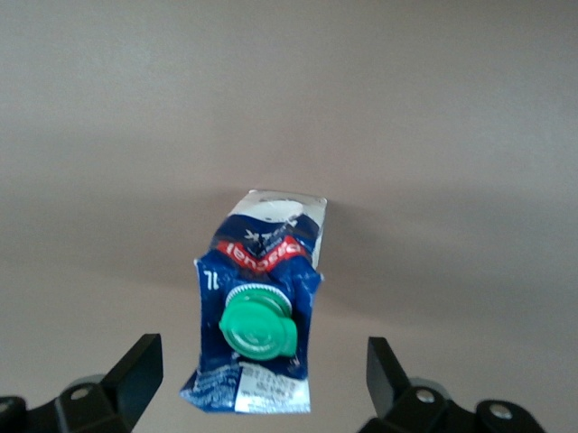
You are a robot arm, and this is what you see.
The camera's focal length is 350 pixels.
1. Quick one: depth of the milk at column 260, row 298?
15.2 centimeters
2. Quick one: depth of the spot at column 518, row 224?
32.4 centimeters
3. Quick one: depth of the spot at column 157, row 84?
31.8 centimeters
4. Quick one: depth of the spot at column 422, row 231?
33.3 centimeters
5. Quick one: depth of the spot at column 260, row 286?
15.7 centimeters
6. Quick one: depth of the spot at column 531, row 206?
31.9 centimeters
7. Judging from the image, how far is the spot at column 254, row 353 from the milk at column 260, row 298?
2.6 centimeters
